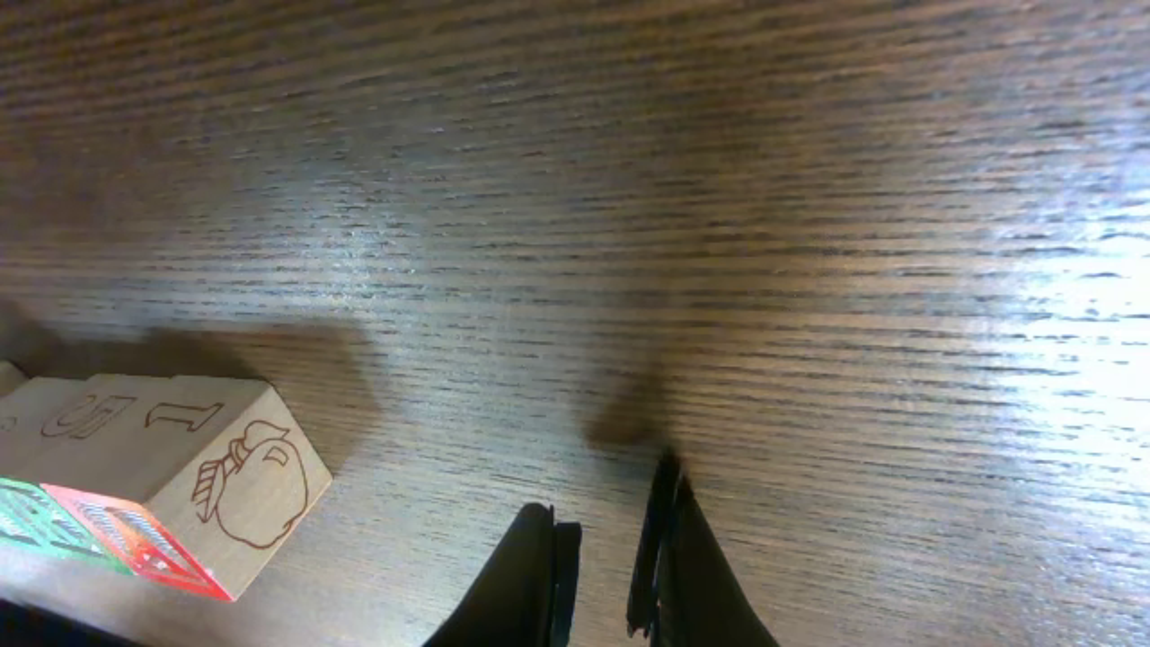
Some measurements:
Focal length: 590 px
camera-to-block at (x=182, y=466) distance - 10 cm.
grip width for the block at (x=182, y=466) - 4 cm.
